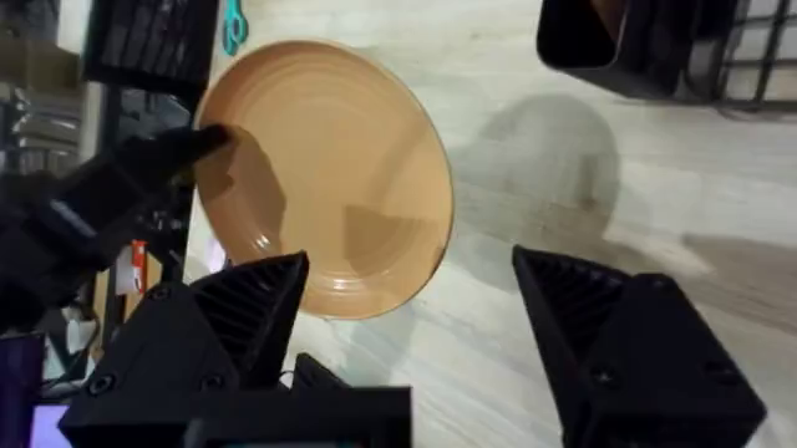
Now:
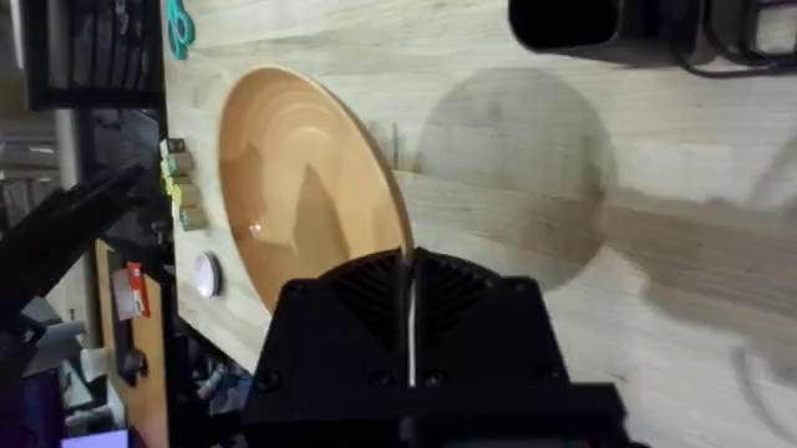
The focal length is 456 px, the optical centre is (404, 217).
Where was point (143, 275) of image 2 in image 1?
[147, 254]
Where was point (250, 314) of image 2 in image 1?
hidden
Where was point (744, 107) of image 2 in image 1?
[711, 143]
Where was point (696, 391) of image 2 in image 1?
hidden
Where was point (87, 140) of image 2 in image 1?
[112, 120]
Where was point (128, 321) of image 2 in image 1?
[123, 296]
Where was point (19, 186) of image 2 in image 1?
[37, 155]
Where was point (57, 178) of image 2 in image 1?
[75, 152]
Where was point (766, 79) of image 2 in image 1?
[730, 122]
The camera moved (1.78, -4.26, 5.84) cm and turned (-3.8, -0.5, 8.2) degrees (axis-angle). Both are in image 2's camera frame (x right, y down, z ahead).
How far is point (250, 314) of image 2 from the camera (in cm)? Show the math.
Same point in image 1: hidden, so can't triangulate
Depth by eye ~ 69.8 cm
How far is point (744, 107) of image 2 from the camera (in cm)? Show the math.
Same point in image 1: (711, 143)
Lens distortion: small
With the camera's turn undone = (711, 143) rotated by (3.8, 0.5, -8.2) degrees = (706, 67)
Disparity in y = 67 - 107 = -40 px
Pixels from centre = 67 - 217 = -150 px
Depth = (focal length * move down - pixels from centre * move ahead) / disparity = (456 * (-4.26) - (-150) * 5.84) / (-40) = (-1942.56 - (-876)) / (-40) = -1066.56 / (-40) = 26.7 cm
